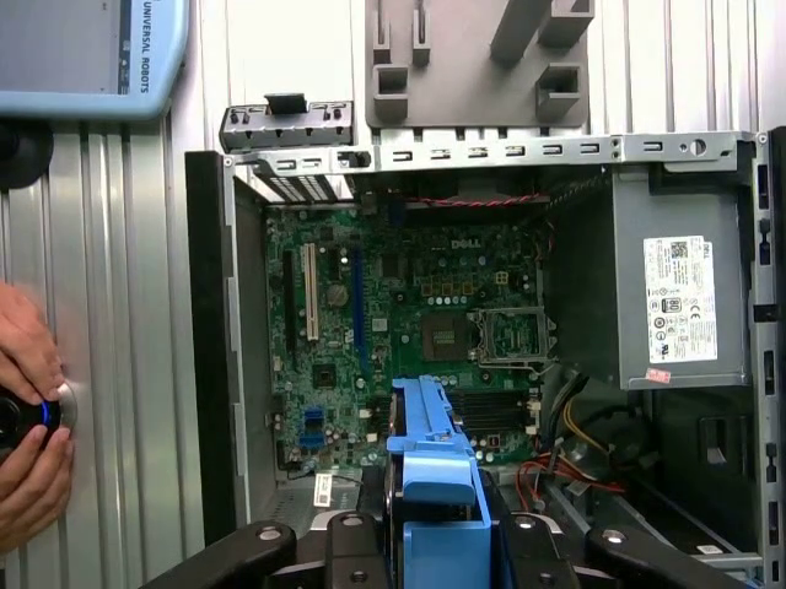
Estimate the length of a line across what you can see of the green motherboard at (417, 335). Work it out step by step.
Real size ≈ 24.4 cm
Edge pixels: (271, 339), (546, 332)
Size in pixels = sqrt((546 - 271)^2 + (339 - 332)^2) = 275 px
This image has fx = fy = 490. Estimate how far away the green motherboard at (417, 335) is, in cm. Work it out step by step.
Depth = focal length * real size / size in pixels = 490 * 24.4 / 275 = 43.5 cm
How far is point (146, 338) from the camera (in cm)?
46.0
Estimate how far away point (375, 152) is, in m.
0.283
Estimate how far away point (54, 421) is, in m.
0.440
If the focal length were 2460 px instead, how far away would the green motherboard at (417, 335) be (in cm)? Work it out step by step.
Depth = focal length * real size / size in pixels = 2460 * 24.4 / 275 = 218.3 cm
